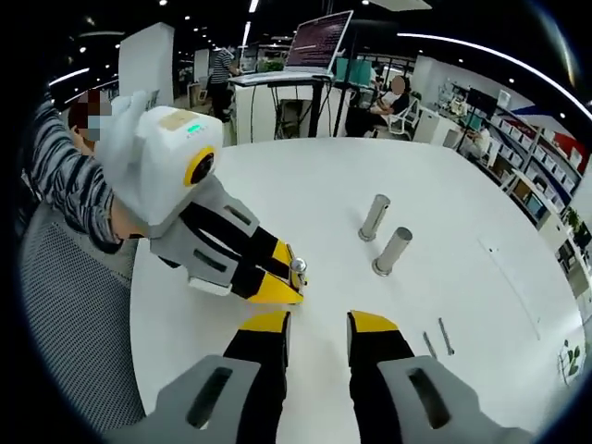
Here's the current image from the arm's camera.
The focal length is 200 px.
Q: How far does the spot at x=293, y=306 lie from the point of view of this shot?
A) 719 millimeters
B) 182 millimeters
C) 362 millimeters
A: B
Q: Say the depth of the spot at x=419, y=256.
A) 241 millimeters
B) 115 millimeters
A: A
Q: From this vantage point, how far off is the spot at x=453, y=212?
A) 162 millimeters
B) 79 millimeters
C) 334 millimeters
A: C
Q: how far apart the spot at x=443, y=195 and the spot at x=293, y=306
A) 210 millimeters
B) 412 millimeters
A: B
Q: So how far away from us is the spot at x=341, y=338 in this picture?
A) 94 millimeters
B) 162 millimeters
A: B
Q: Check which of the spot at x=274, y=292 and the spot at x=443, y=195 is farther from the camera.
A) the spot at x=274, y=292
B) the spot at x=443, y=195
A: B
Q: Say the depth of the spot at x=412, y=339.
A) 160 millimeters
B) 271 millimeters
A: A
